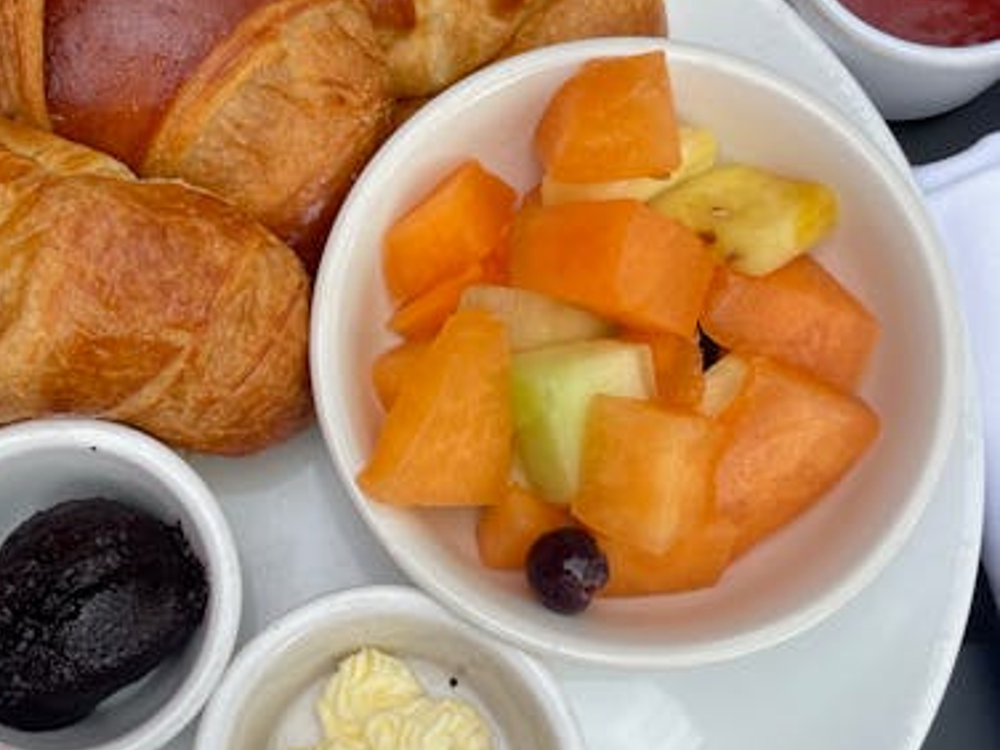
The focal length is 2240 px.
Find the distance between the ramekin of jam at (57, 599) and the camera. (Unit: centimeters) 42.8 cm
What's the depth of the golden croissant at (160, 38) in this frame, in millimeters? 431 mm
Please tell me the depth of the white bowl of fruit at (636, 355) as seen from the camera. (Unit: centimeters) 42.5 cm
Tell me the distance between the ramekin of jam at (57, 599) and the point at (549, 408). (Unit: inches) 4.0 in
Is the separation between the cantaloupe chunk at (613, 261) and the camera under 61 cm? yes
